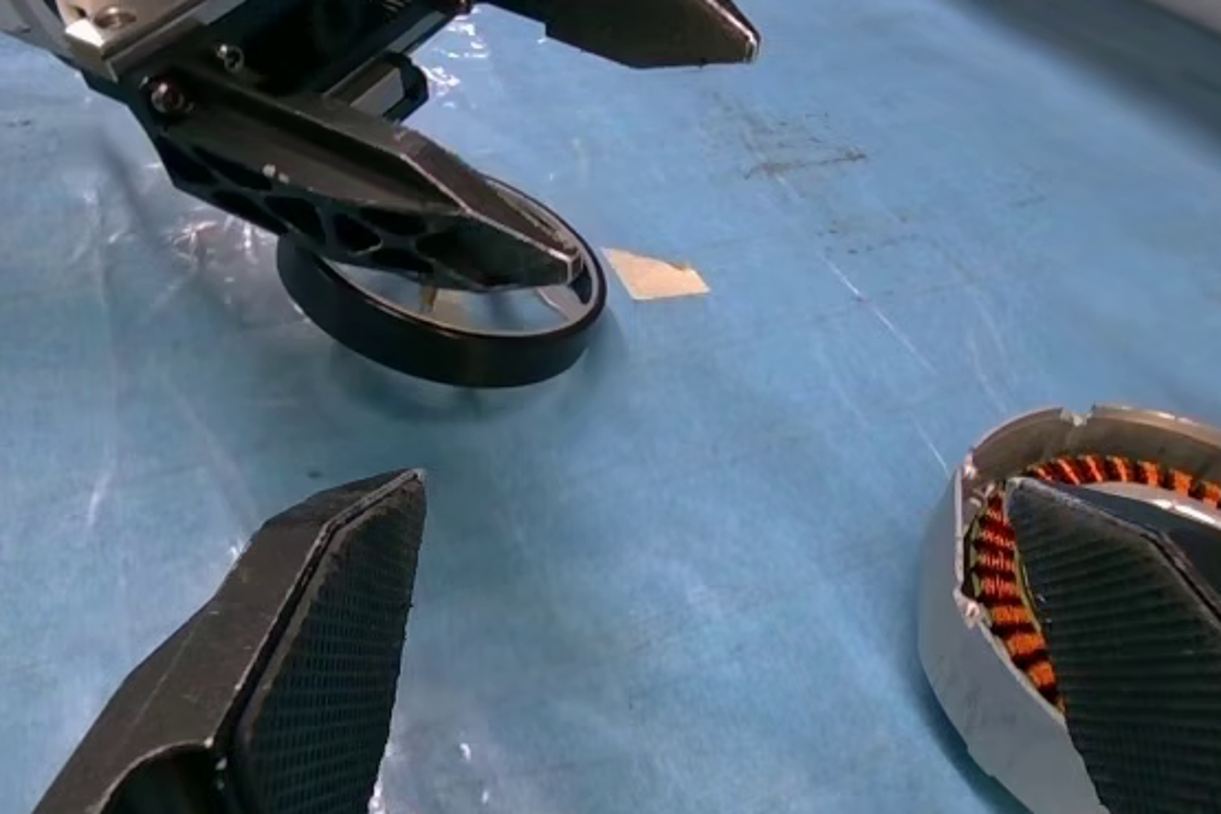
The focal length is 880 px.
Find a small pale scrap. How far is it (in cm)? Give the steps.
Pixel: (652, 278)
Edges: (616, 272), (707, 291)
Span in pixels = √((707 − 616)² + (291 − 272)²) = 93 px
Actual span ≈ 2.8 cm
Distance from the camera = focal length × actual span ÷ span in pixels = 880 × 2.8 ÷ 93 = 26.5 cm
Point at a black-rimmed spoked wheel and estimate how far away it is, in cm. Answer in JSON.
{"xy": [520, 337], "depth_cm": 20.9}
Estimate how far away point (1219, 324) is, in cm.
28.9
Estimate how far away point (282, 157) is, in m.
0.136
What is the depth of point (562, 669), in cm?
17.1
